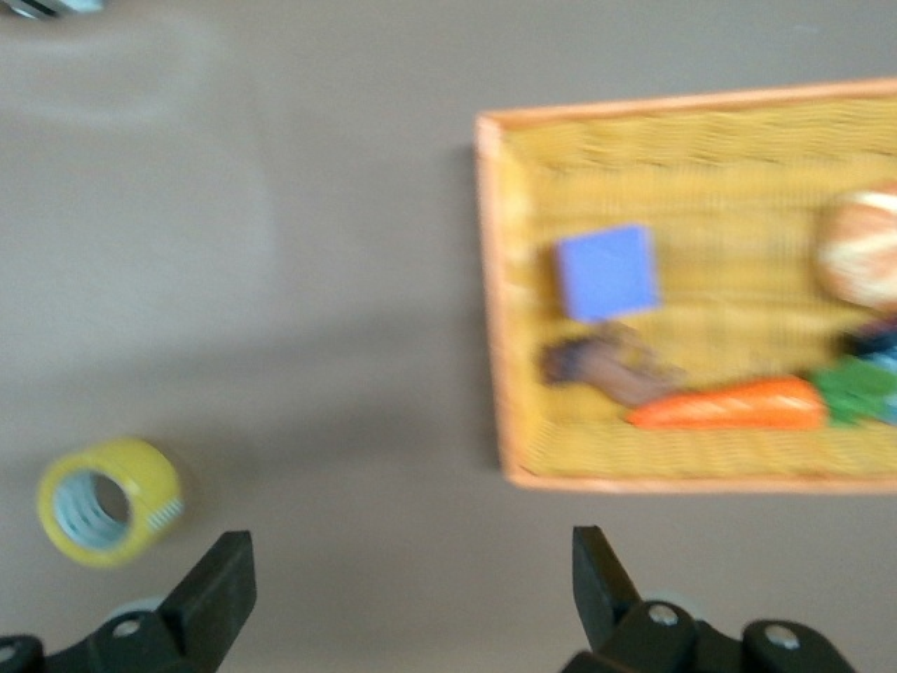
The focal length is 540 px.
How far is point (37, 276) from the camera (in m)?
0.51
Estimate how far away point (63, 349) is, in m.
0.52
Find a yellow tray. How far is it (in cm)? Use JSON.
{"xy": [730, 175], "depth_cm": 43.1}
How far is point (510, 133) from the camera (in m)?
0.39
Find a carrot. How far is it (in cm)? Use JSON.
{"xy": [786, 403], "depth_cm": 42.0}
